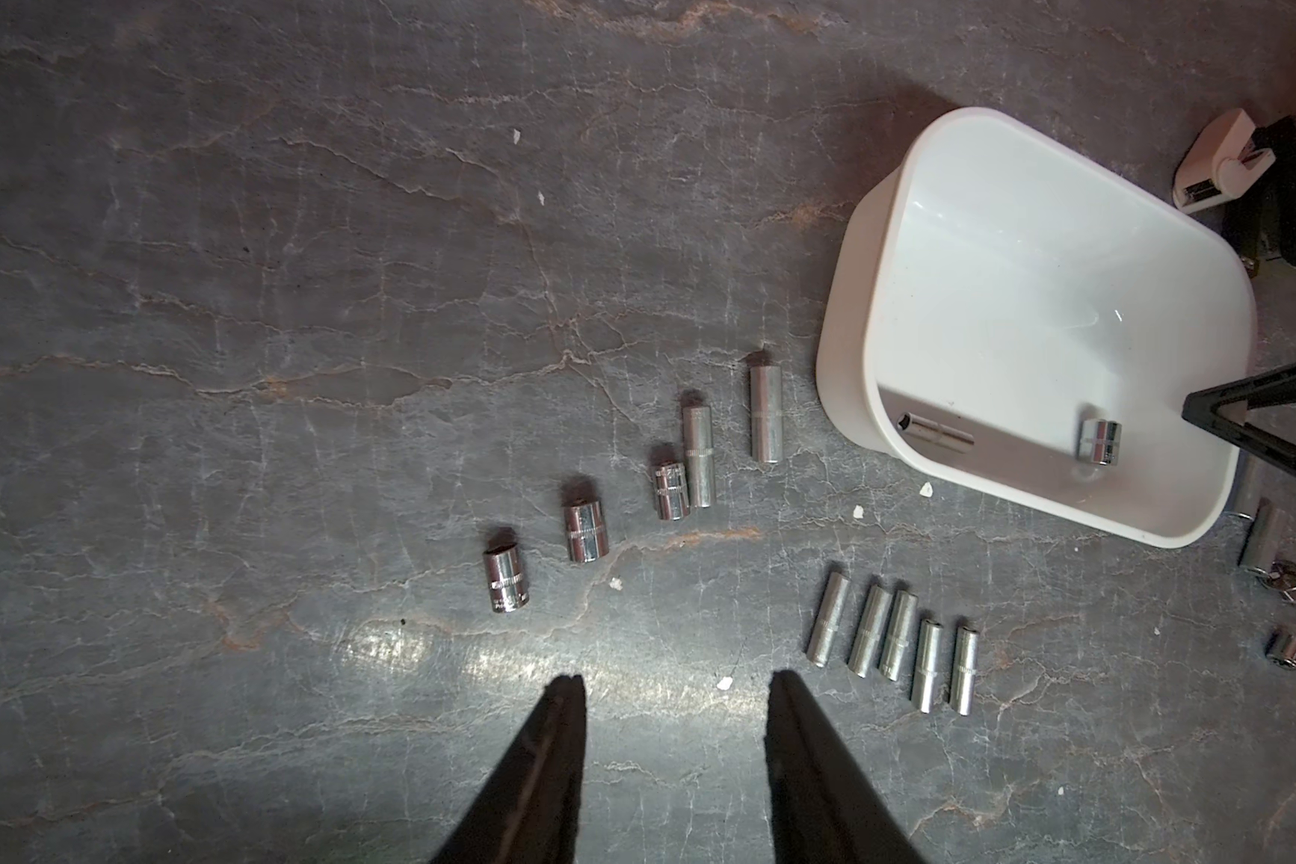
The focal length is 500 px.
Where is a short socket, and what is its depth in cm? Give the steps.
Location: (502, 560)
Endpoints: (501, 546), (512, 611)
Size in the image = √((512 − 501)² + (611 − 546)²) = 66 px
Real size ≈ 2.9 cm
Distance = focal length × real size / size in the image = 500 × 2.9 / 66 = 22.0 cm
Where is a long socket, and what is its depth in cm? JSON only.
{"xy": [876, 607], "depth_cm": 28.4}
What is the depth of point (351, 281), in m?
0.224
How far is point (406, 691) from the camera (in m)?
0.229
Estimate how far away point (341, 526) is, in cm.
22.2
